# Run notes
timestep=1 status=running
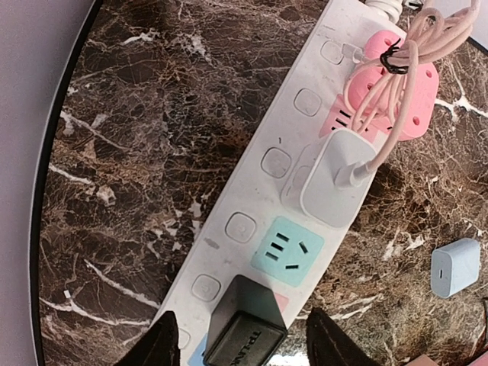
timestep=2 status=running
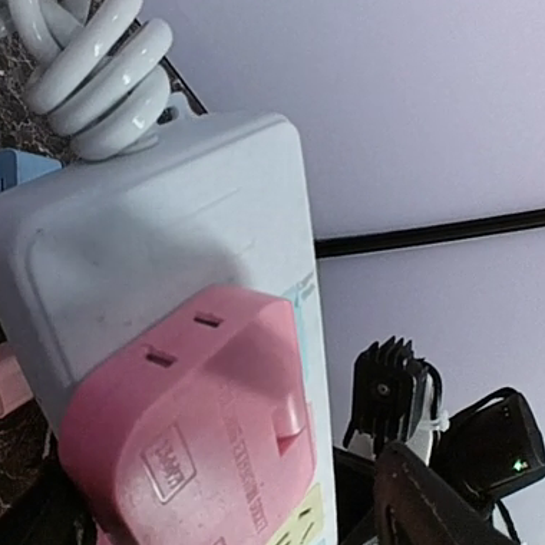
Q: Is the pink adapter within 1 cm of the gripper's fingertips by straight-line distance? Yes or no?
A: No
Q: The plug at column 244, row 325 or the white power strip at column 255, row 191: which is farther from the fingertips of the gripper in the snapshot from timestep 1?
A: The white power strip
